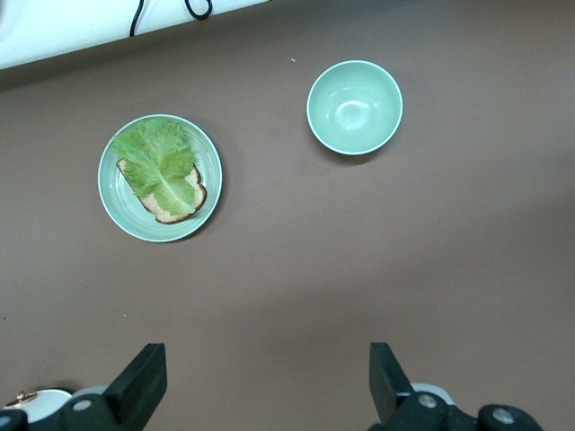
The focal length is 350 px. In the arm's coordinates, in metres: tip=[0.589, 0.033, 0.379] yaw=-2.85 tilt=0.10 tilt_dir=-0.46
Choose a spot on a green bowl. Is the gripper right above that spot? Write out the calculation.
Green bowl: at (353, 107)
Going straight down, the gripper lands at: (301, 253)
Error right in the image ~ 0.083 m
Error up in the image ~ 0.224 m
Image right, in the arm's axes = (cos(yaw), sin(yaw)) = (cos(-2.85), sin(-2.85)) = (-0.958, -0.287)
Image up, in the arm's axes = (-sin(yaw), cos(yaw)) = (0.287, -0.958)
Move = error right * image right + error up * image up = 0.083 * (-0.958, -0.287) + 0.224 * (0.287, -0.958) = (-0.015, -0.238) m
Goal = tip + move = (0.589, 0.033) + (-0.015, -0.238) = (0.574, -0.205) m
Distance to move = sqrt((-0.015)**2 + (-0.238)**2) = 0.238 m
Lined up (within 0.02 m)? 0.238 >= 0.02, so no
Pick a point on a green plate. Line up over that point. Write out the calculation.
Green plate: at (211, 171)
Going straight down, the gripper lands at: (301, 253)
Error right in the image ~ -0.142 m
Error up in the image ~ 0.130 m
Image right, in the arm's axes = (cos(yaw), sin(yaw)) = (cos(-2.85), sin(-2.85)) = (-0.958, -0.287)
Image up, in the arm's axes = (-sin(yaw), cos(yaw)) = (0.287, -0.958)
Move = error right * image right + error up * image up = -0.142 * (-0.958, -0.287) + 0.130 * (0.287, -0.958) = (0.173, -0.084) m
Goal = tip + move = (0.589, 0.033) + (0.173, -0.084) = (0.762, -0.051) m
Distance to move = sqrt(0.173**2 + (-0.084)**2) = 0.192 m
Already lined up (within 0.02 m)? 0.192 >= 0.02, so no
